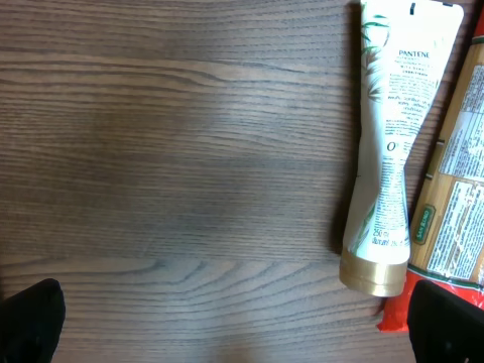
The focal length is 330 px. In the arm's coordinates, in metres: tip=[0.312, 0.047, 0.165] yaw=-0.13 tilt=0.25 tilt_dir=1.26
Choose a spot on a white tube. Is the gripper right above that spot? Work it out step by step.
White tube: at (409, 28)
Spot straight below the gripper: (221, 178)
Offset right in the image ≈ 0.129 m
Offset up in the image ≈ 0.110 m
Image right, in the arm's axes = (cos(yaw), sin(yaw)) = (cos(-0.13), sin(-0.13)) = (0.992, -0.130)
Image up, in the arm's axes = (-sin(yaw), cos(yaw)) = (0.130, 0.992)
Move = offset right * image right + offset up * image up = 0.129 * (0.992, -0.130) + 0.110 * (0.130, 0.992) = (0.142, 0.092) m
New position = tip + move = (0.312, 0.047) + (0.142, 0.092) = (0.454, 0.139) m
Distance to move = sqrt(0.142^2 + 0.092^2) = 0.169 m
Lined up (within 0.02 m)? 0.169 >= 0.02, so no
